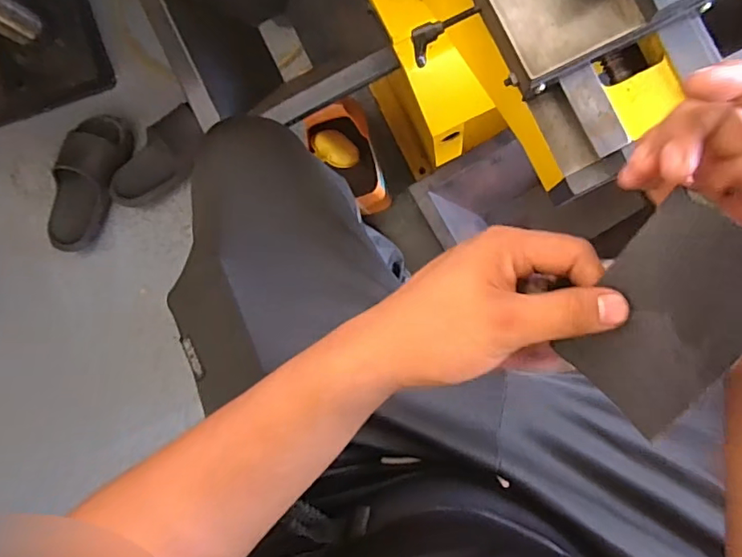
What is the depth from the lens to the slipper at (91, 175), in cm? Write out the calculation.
Edge pixels: (112, 115), (57, 249)
Real span across the line of sight ≈ 28.6 cm
Apparent span = √((112 - 57)² + (249 - 115)²) = 145 px
Focal length ≈ 510 px
Depth = focal length · real span / apparent span = 510 · 28.6 / 145 = 100.6 cm
